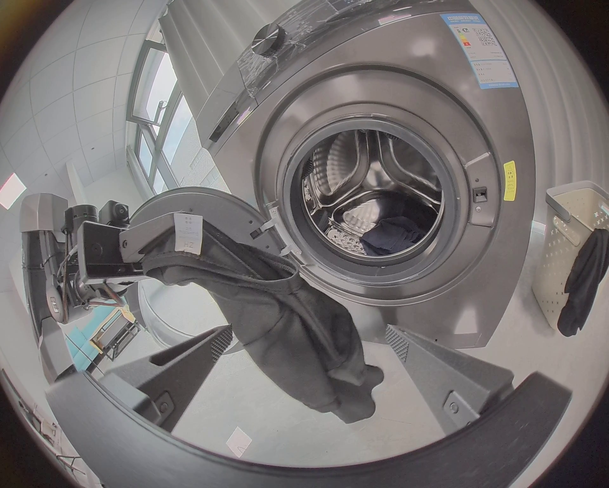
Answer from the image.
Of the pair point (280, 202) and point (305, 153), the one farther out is point (280, 202).
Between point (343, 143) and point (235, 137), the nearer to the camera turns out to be point (235, 137).
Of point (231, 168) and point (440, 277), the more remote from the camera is point (231, 168).
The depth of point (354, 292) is 393 millimetres.
